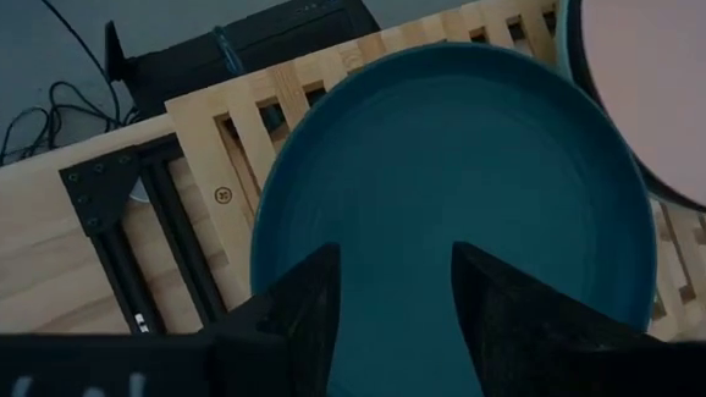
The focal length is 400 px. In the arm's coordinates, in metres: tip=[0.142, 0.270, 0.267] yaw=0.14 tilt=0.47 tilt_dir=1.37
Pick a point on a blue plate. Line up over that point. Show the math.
Blue plate: at (454, 148)
Where the gripper would land: (362, 251)
Gap right in the picture ≈ 0.046 m
Gap up in the picture ≈ 0.050 m
Picture right, in the arm's axes = (cos(yaw), sin(yaw)) = (cos(0.14), sin(0.14)) = (0.990, 0.140)
Picture up, in the arm's axes = (-sin(yaw), cos(yaw)) = (-0.140, 0.990)
Move = gap right × picture right + gap up × picture up = 0.046 × (0.990, 0.140) + 0.050 × (-0.140, 0.990) = (0.039, 0.056) m
Goal = tip + move = (0.142, 0.270) + (0.039, 0.056) = (0.181, 0.326) m
Distance to move = √(0.039² + 0.056²) = 0.068 m
Lined up already (within 0.02 m)? 0.068 ≥ 0.02, so no
